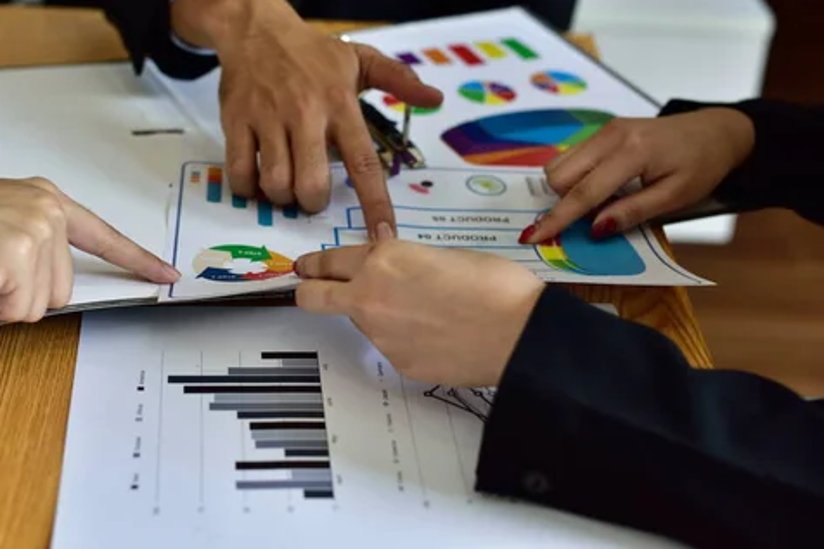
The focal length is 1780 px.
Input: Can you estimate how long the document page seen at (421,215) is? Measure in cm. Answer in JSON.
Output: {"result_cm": 26.9}
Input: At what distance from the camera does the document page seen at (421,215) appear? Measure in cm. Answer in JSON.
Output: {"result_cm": 91.0}
